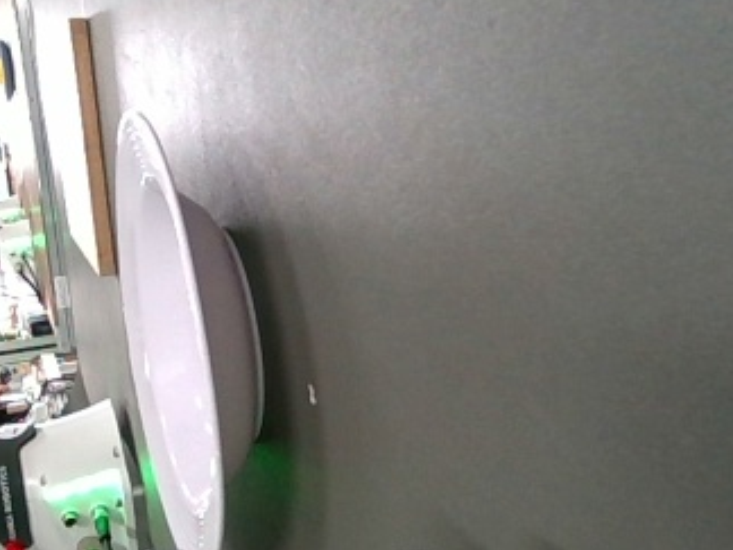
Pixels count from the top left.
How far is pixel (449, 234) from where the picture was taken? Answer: Somewhere near 20.7 cm.
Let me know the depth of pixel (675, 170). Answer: It's roughly 13.7 cm from the lens.
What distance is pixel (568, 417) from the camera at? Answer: That's 17.1 cm.
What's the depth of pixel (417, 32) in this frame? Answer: It's about 21.0 cm away.
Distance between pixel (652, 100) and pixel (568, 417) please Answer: Best guess: 6.3 cm.
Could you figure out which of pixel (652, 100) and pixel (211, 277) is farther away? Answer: That would be pixel (211, 277).
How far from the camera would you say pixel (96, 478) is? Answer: 88.5 cm from the camera.
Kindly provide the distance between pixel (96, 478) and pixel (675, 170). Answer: ~84.7 cm
